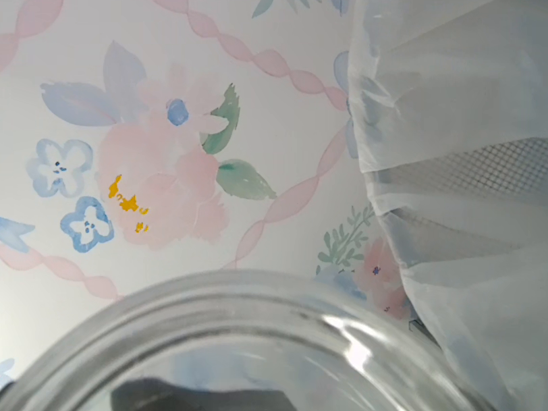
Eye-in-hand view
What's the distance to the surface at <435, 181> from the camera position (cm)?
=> 23.1 cm
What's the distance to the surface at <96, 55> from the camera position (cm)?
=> 51.0 cm
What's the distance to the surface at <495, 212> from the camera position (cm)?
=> 23.5 cm
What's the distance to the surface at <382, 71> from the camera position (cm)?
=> 21.2 cm
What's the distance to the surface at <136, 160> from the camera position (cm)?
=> 55.3 cm
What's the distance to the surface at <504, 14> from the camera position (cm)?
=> 20.2 cm
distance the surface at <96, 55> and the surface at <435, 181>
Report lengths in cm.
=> 43.1 cm
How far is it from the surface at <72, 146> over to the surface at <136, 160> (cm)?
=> 7.6 cm
